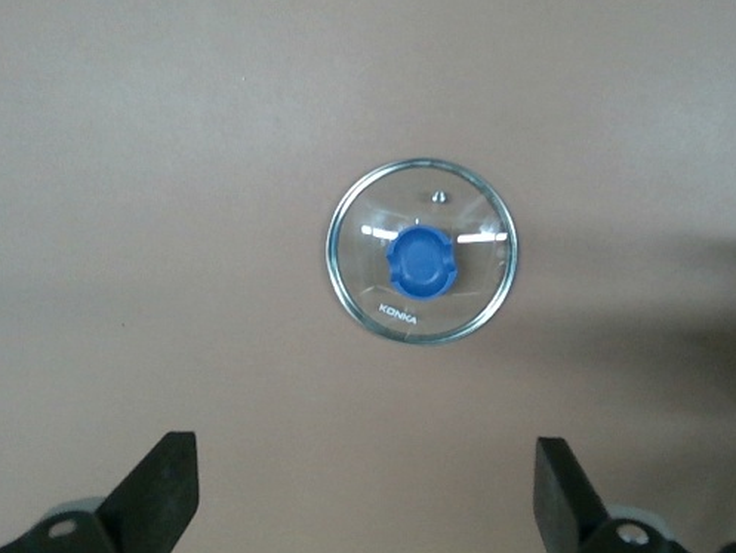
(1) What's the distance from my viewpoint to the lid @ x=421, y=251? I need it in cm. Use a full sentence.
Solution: Along the camera's viewing axis, the lid @ x=421, y=251 is 46.7 cm out.
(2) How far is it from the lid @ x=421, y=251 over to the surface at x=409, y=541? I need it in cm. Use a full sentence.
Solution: The estimated distance from the surface at x=409, y=541 to the lid @ x=421, y=251 is 30.8 cm.
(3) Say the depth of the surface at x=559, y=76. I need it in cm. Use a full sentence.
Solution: Relative to the camera, the surface at x=559, y=76 sits at a depth of 49.2 cm.
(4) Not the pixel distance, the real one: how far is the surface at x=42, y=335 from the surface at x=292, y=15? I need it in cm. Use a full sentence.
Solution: The surface at x=42, y=335 and the surface at x=292, y=15 are 38.5 cm apart.
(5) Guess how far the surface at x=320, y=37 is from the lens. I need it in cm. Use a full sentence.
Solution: The distance from the camera to the surface at x=320, y=37 is 50.2 cm.
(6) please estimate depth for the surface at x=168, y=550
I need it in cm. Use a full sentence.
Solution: Relative to the camera, the surface at x=168, y=550 sits at a depth of 13.7 cm.
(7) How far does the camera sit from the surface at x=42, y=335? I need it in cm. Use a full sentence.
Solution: From the viewpoint of this photo, the surface at x=42, y=335 is 57.2 cm away.
